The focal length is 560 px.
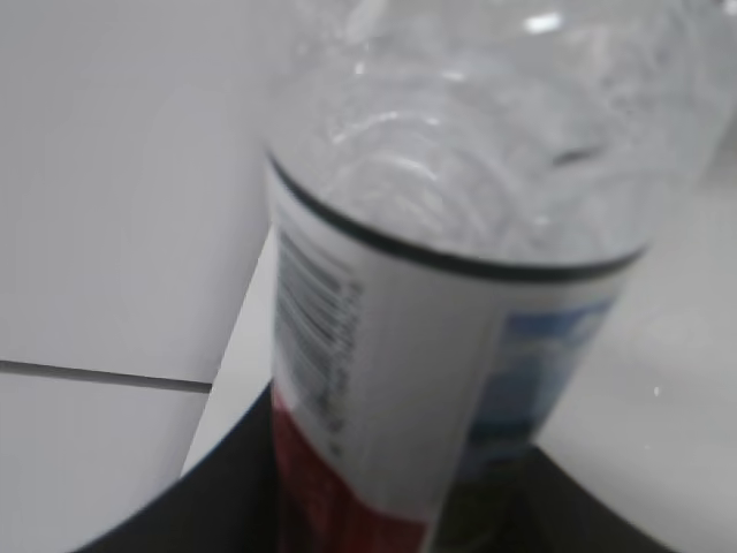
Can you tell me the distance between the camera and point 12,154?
0.257 meters

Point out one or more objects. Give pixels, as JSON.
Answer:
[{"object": "bottle", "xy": [461, 230]}]

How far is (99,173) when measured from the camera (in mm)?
287

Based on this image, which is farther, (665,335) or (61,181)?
(61,181)

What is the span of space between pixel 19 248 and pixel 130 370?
91 millimetres

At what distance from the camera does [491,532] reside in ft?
0.284

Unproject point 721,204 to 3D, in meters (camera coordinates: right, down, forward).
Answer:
(0.117, -0.018, 0.190)

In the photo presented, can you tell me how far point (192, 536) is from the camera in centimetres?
6.7

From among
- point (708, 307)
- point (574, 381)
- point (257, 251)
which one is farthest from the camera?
point (257, 251)

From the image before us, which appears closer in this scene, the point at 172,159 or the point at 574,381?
the point at 574,381

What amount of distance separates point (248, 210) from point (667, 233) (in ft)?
0.791

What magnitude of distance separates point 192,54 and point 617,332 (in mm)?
255

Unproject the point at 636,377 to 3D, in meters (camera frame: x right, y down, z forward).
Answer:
(0.090, 0.040, 0.193)

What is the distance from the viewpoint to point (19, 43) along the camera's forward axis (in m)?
0.252

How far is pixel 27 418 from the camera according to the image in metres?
0.286

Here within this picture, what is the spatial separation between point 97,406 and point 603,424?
0.256m

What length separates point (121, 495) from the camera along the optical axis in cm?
33.6

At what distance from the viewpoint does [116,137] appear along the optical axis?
0.951 ft
